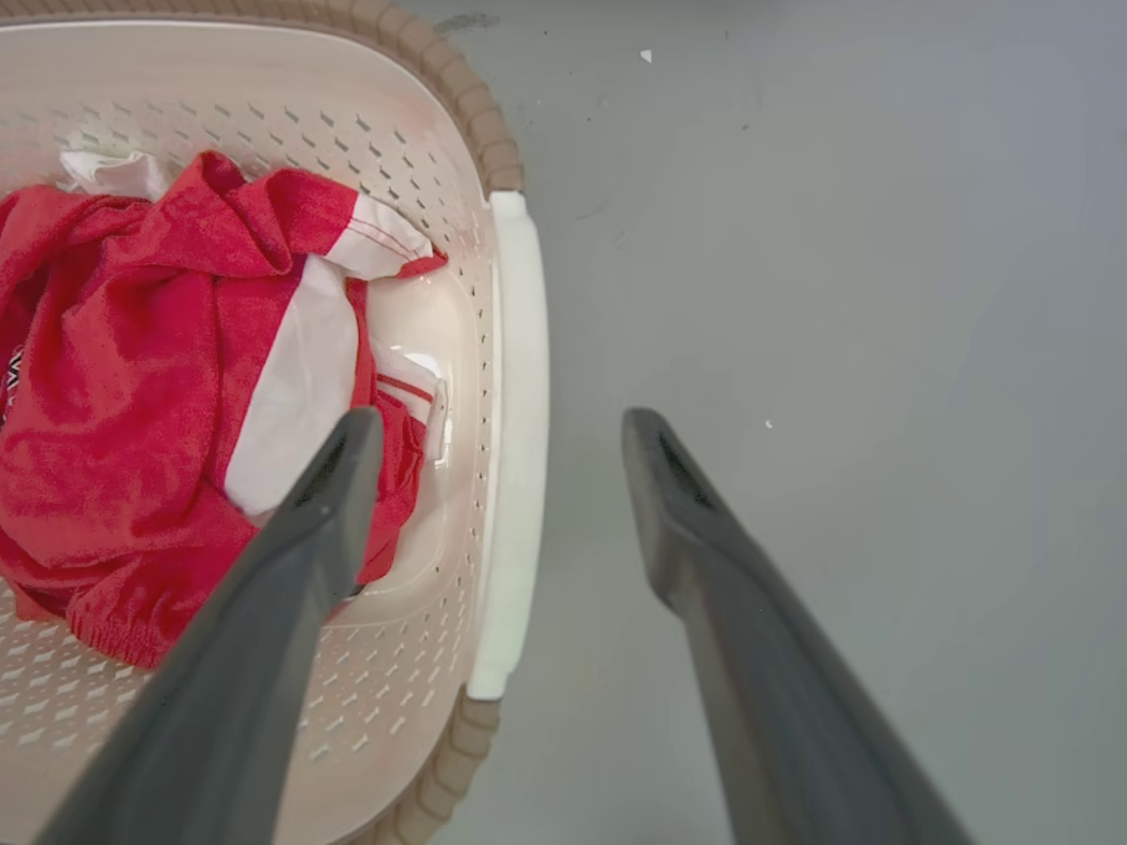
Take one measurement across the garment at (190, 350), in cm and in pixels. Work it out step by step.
Real size ≈ 20.8 cm
Edge pixels: (76, 634), (259, 181)
Size in the image = √((259 − 76)² + (634 − 181)²) = 489 px
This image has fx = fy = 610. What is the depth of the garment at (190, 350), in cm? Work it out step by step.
Depth = focal length × real size ÷ size in the image = 610 × 20.8 ÷ 489 = 25.9 cm
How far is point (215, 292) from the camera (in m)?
0.280
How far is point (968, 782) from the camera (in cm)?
28.7
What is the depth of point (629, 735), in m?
0.300
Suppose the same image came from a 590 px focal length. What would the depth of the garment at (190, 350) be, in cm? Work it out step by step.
Depth = focal length × real size ÷ size in the image = 590 × 20.8 ÷ 489 = 25.1 cm
